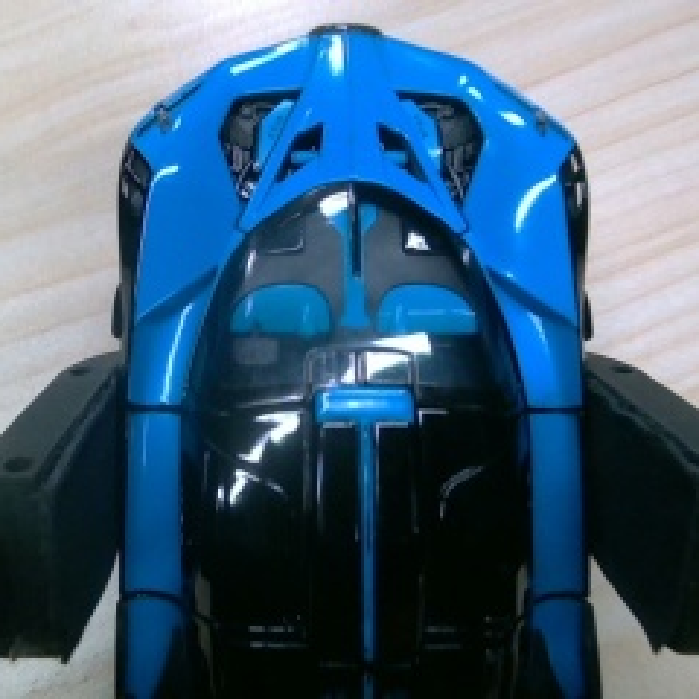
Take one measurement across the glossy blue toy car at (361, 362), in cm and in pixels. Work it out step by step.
Real size ≈ 5.9 cm
Edge pixels: (127, 366), (581, 359)
Size in the image = √((581 - 127)² + (366 - 359)²) = 454 px
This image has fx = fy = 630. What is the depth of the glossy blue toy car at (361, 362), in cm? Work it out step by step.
Distance = focal length × real size / size in the image = 630 × 5.9 / 454 = 8.2 cm
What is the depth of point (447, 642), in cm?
7.7
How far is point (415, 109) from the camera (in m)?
0.089
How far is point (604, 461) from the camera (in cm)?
7.9
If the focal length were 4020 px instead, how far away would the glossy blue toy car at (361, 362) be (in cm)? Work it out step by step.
Distance = focal length × real size / size in the image = 4020 × 5.9 / 454 = 52.2 cm
